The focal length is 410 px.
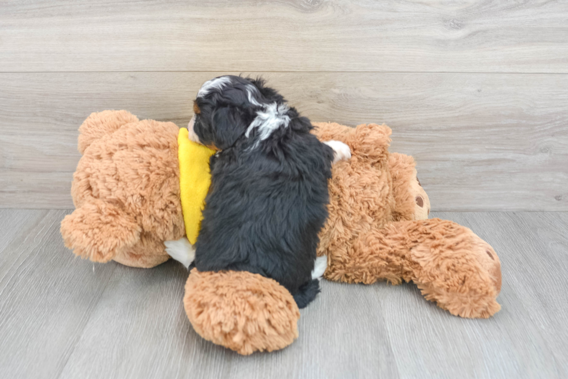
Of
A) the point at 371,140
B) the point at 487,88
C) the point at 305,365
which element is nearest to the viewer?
the point at 305,365

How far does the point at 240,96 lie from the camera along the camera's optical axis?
657mm

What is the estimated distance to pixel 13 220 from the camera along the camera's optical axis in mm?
1030

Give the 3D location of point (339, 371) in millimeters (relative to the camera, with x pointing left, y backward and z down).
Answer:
(-86, -624, 280)

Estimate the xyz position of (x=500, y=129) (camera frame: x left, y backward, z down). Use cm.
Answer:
(-52, -97, -14)

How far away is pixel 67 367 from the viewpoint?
2.07ft

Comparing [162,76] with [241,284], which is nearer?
[241,284]

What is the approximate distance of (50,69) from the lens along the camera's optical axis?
898 mm

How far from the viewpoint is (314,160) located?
0.68 metres

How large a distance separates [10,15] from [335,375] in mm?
955

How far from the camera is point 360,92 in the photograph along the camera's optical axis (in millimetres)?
915

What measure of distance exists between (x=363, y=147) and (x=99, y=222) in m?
0.49

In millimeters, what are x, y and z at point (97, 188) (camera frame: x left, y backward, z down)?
(324, -705, -1)

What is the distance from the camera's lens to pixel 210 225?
26.8 inches

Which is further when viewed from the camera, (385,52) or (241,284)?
(385,52)

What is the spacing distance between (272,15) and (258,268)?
522mm

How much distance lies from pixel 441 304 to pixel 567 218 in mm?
569

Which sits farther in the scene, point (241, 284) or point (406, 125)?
point (406, 125)

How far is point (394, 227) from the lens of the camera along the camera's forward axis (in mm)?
802

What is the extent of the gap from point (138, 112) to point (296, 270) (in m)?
0.53

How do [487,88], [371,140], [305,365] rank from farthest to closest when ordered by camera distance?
[487,88] → [371,140] → [305,365]

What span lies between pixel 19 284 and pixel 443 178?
98 centimetres

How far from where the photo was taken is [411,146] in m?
0.98
